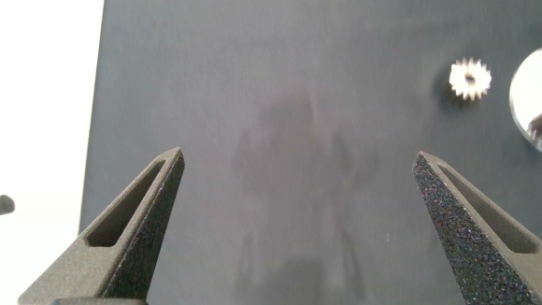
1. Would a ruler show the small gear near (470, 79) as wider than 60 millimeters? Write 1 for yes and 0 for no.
0
